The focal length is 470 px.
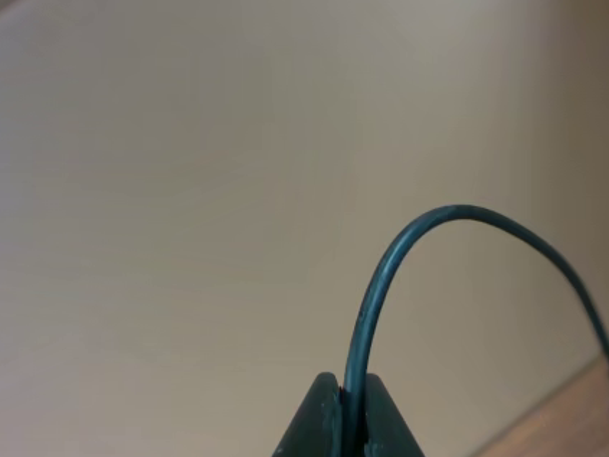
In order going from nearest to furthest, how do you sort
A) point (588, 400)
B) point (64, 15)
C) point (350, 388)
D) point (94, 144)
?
point (350, 388) < point (64, 15) < point (94, 144) < point (588, 400)

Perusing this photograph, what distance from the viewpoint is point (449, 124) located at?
1.616 feet

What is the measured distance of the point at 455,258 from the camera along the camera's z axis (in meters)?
0.550

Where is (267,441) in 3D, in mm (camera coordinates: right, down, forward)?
(-44, 262, 583)

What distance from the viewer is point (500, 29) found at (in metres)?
0.469

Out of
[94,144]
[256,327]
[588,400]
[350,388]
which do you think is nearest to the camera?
[350,388]

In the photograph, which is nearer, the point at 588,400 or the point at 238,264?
the point at 238,264

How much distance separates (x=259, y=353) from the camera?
54.1cm

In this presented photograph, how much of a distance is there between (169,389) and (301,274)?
19.4 cm

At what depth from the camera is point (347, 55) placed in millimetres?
450

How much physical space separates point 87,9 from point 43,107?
0.297 feet

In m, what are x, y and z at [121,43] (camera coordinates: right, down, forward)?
(-0.155, -0.158, 0.413)

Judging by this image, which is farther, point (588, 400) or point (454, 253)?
point (588, 400)

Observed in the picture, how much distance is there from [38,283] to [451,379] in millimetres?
495

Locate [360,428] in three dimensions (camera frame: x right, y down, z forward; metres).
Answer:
(0.009, 0.033, 0.077)

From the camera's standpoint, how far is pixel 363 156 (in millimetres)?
487

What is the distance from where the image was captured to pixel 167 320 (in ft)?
1.662

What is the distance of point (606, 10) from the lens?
0.481m

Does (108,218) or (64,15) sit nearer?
(64,15)

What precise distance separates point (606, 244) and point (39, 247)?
0.665m

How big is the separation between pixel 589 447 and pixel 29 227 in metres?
0.691

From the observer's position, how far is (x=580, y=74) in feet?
1.642

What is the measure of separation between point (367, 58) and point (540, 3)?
0.655 ft
